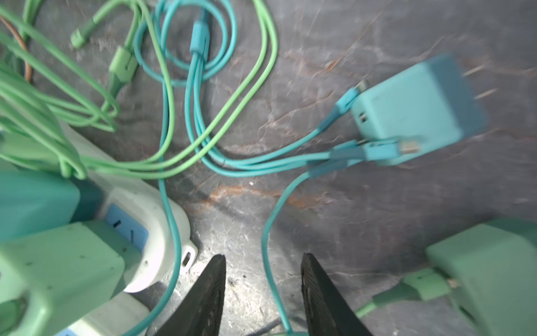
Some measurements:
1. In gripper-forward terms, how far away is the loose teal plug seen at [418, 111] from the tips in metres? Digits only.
0.036
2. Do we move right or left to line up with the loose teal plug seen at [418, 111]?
right
